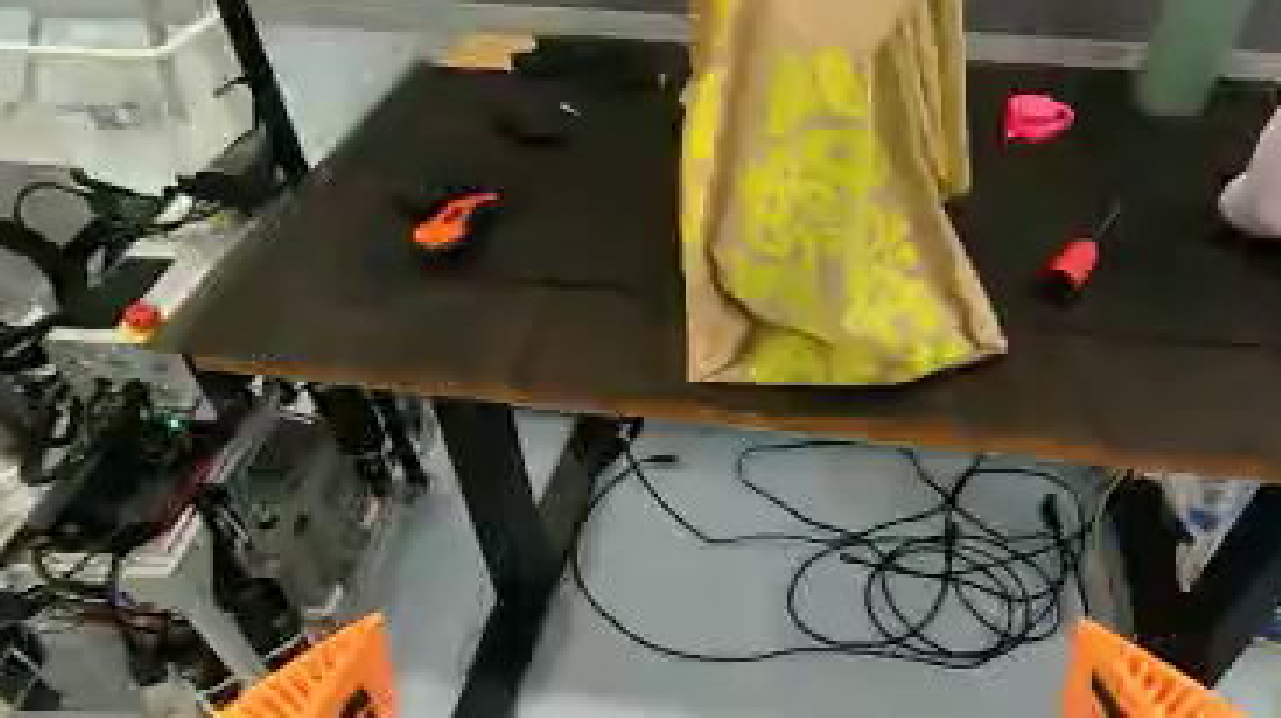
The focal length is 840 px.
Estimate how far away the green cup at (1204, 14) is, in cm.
80.2
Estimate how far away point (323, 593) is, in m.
1.049
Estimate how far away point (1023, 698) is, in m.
1.102
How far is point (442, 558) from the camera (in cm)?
123.1
